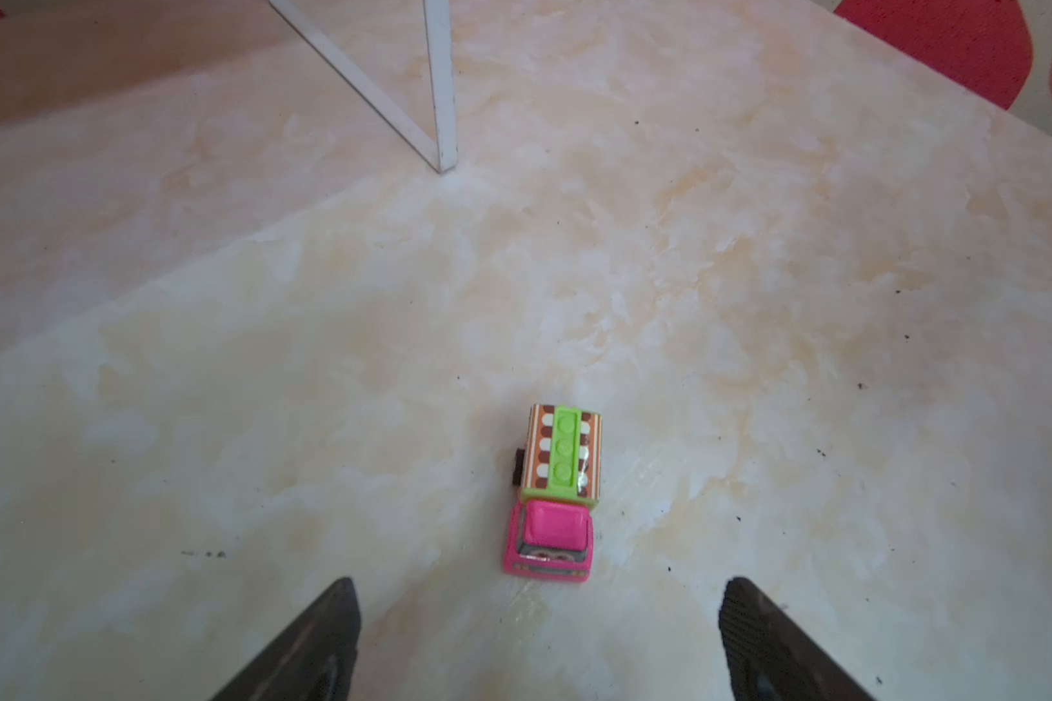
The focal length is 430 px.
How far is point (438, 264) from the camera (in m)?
0.215
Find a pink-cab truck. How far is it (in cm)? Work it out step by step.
Location: (549, 545)
Endpoints: (517, 488), (599, 498)
Apparent size = sqrt((599 - 517)^2 + (498 - 488)^2) = 83 px
Physical size ≈ 2.6 cm
Depth = focal length * physical size / apparent size = 430 * 2.6 / 83 = 13.5 cm
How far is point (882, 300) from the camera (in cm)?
23.9
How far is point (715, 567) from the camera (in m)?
0.162
